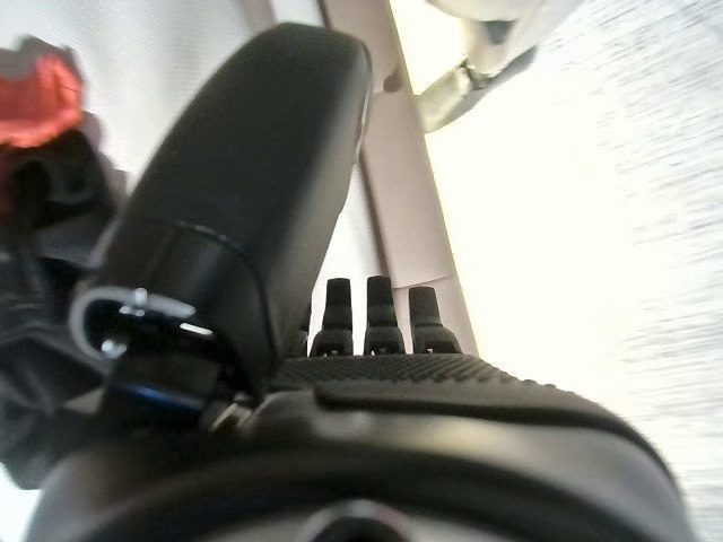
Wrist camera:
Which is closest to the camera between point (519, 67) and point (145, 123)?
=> point (145, 123)
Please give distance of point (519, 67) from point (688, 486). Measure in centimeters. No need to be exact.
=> 83
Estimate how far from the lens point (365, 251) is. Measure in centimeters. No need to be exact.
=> 40
